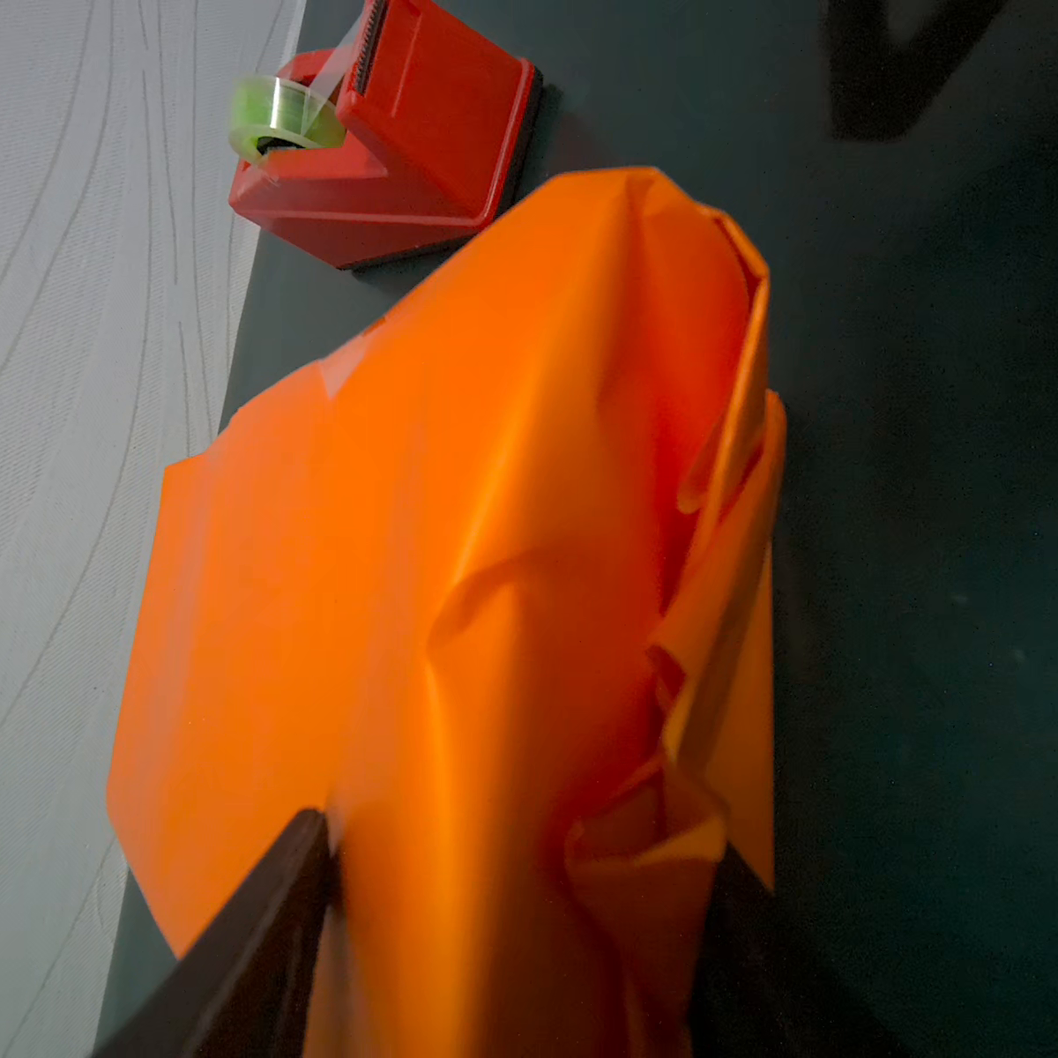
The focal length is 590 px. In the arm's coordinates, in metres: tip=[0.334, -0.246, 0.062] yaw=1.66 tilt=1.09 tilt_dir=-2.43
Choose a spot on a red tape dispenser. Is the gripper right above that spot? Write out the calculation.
Red tape dispenser: pixel (404, 174)
Where the gripper would land: (493, 853)
Offset right in the picture ≈ -0.063 m
Offset up in the picture ≈ 0.193 m
Picture right, in the arm's axes = (cos(yaw), sin(yaw)) = (cos(1.66), sin(1.66)) = (-0.089, 0.996)
Picture up, in the arm's axes = (-sin(yaw), cos(yaw)) = (-0.996, -0.089)
Move = offset right × picture right + offset up × picture up = -0.063 × (-0.089, 0.996) + 0.193 × (-0.996, -0.089) = (-0.187, -0.080) m
Target = tip + move = (0.334, -0.246) + (-0.187, -0.080) = (0.147, -0.326) m
Distance to move = √((-0.187)² + (-0.080)²) = 0.203 m
Lined up (within 0.02 m)? 0.203 ≥ 0.02, so no
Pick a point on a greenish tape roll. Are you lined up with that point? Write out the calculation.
Greenish tape roll: pixel (274, 108)
Where the gripper would land: (493, 853)
Offset right in the picture ≈ -0.111 m
Offset up in the picture ≈ 0.241 m
Picture right, in the arm's axes = (cos(yaw), sin(yaw)) = (cos(1.66), sin(1.66)) = (-0.089, 0.996)
Picture up, in the arm's axes = (-sin(yaw), cos(yaw)) = (-0.996, -0.089)
Move = offset right × picture right + offset up × picture up = -0.111 × (-0.089, 0.996) + 0.241 × (-0.996, -0.089) = (-0.230, -0.132) m
Target = tip + move = (0.334, -0.246) + (-0.230, -0.132) = (0.104, -0.378) m
Distance to move = √((-0.230)² + (-0.132)²) = 0.265 m
Lined up (within 0.02 m)? 0.265 ≥ 0.02, so no
